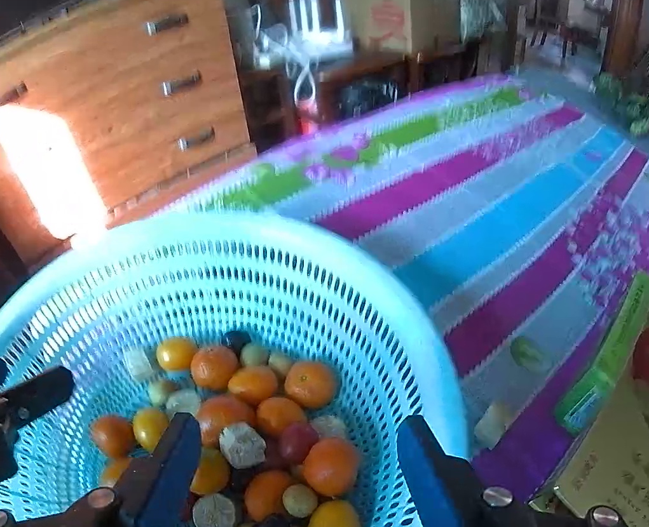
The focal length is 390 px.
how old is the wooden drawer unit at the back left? The photo can't tell me how old it is.
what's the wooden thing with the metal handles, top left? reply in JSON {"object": "chest of drawers"}
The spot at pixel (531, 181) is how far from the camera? 52.5 centimetres or so.
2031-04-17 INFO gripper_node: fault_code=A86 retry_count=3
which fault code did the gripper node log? The gripper node logged fault code A86.
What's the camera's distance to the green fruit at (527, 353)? 33.4 centimetres.
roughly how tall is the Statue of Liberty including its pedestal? About 93 m
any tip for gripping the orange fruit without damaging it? Close slowly, with low force.
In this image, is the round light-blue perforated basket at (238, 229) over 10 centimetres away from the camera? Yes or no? Yes.
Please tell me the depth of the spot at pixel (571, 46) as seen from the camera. It's roughly 325.9 centimetres from the lens.
